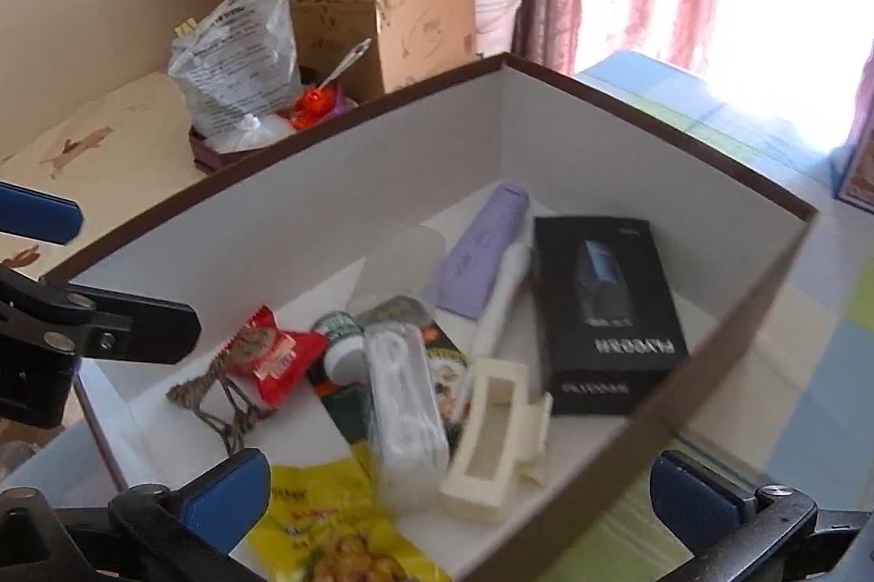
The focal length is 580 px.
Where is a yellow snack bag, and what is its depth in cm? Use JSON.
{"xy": [337, 548], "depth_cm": 25.9}
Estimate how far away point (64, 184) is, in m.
1.026
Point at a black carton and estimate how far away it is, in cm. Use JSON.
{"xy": [605, 322], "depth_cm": 31.6}
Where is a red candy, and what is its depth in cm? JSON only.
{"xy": [275, 355], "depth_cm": 32.1}
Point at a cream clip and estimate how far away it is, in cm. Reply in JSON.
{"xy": [493, 453], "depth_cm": 28.7}
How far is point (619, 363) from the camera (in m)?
0.297
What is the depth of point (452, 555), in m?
0.272
